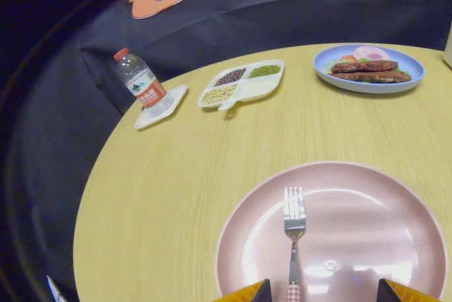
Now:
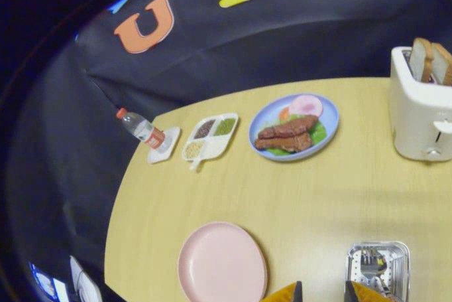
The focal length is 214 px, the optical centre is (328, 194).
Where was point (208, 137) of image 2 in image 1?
[241, 80]
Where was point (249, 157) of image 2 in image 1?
[318, 93]
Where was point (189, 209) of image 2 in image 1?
[218, 167]
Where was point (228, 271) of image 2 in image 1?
[343, 257]
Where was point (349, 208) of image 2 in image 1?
out of view
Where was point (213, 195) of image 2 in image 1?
[269, 139]
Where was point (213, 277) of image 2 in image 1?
[307, 278]
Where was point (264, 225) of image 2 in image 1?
[385, 167]
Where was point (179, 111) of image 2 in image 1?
[179, 78]
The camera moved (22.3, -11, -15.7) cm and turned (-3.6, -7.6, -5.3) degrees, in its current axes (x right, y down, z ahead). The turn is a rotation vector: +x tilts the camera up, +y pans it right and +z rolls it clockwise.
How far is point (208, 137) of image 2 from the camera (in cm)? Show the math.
Same point in image 1: (241, 80)
Lens distortion: too large to triangulate
Estimated depth ≈ 49.0 cm
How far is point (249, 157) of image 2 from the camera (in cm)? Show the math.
Same point in image 1: (318, 93)
Lens distortion: too large to triangulate
Estimated depth ≈ 45.8 cm
